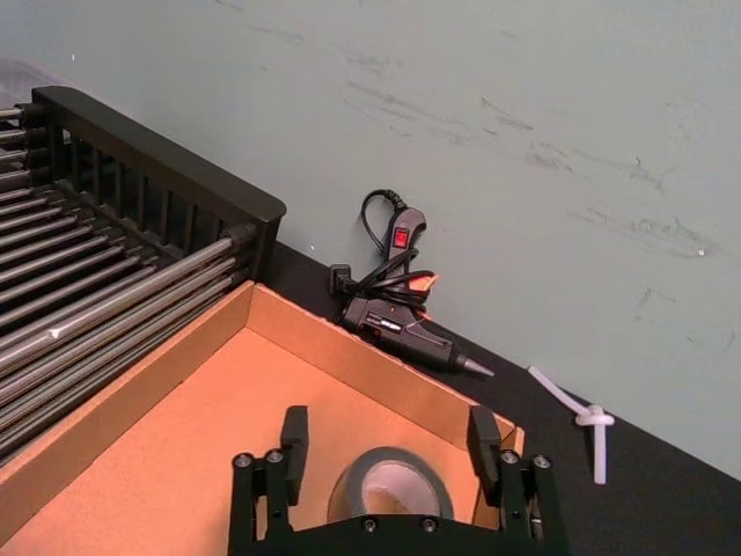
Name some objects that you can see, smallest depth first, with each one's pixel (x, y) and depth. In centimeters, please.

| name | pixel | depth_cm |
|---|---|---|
| cardboard box | [142, 467] | 22.8 |
| gray tape roll | [388, 480] | 24.4 |
| white knotted cord | [593, 416] | 34.4 |
| black soldering iron | [384, 308] | 34.6 |

